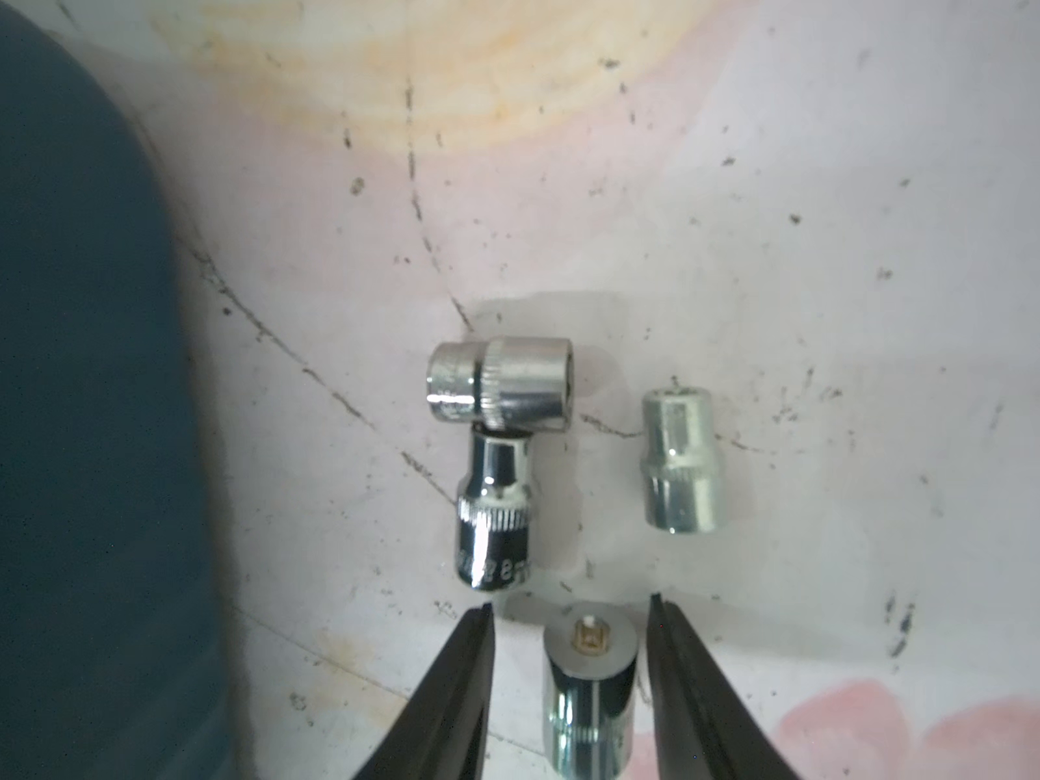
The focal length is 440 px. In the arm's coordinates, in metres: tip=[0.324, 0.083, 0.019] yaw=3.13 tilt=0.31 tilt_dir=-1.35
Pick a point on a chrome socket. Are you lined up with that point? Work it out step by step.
Chrome socket: pixel (589, 690)
Spot straight below the gripper: (568, 631)
Gap right in the picture ≈ 0.005 m
Gap up in the picture ≈ -0.003 m
Picture right, in the arm's axes = (cos(yaw), sin(yaw)) = (cos(3.13), sin(3.13)) = (-1.000, 0.012)
Picture up, in the arm's axes = (-sin(yaw), cos(yaw)) = (-0.012, -1.000)
Move = gap right · picture right + gap up · picture up = 0.005 · (-1.000, 0.012) + (-0.003) · (-0.012, -1.000) = (-0.005, 0.003) m
Target = tip + move = (0.324, 0.083) + (-0.005, 0.003) = (0.319, 0.086) m
Distance to move = √((-0.005)² + 0.003²) = 0.006 m
Lined up (within 0.02 m)? 0.006 < 0.02, so yes
